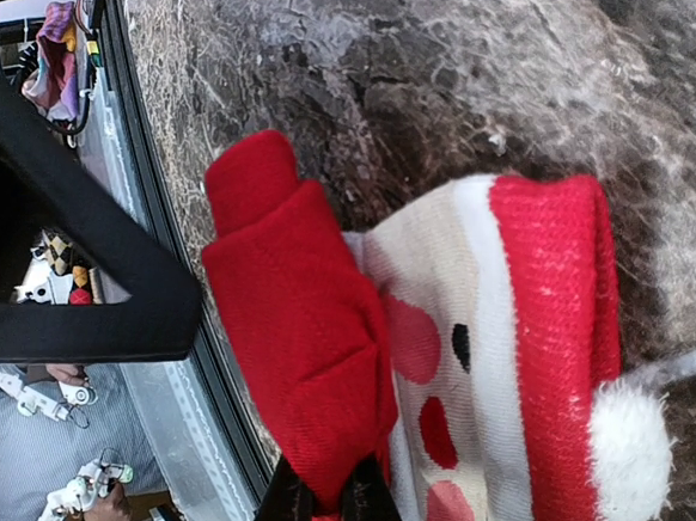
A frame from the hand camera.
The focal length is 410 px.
I wonder if the point at (91, 320) is further away from the camera than the point at (201, 354). Answer yes or no.
=> no
Distance between the dark marble table at (432, 65) and the point at (236, 416) please
Answer in a sentence.
=> The distance from the dark marble table at (432, 65) to the point at (236, 416) is 175 mm.
Need depth of the dark marble table at (432, 65) from the camera. Answer in a sentence.
=> The z-distance from the camera to the dark marble table at (432, 65) is 65 mm.
Say the depth of the point at (166, 22). Answer in a sentence.
=> Measured from the camera, the point at (166, 22) is 153 mm away.
Work out how far the point at (18, 49) is from the camera's viewpoint. Answer in a sentence.
=> Relative to the camera, the point at (18, 49) sits at a depth of 442 mm.
Tell which is farther away: the point at (406, 87) or the point at (236, 416). Answer in a sentence.
=> Of the two, the point at (406, 87) and the point at (236, 416), the farther is the point at (236, 416).
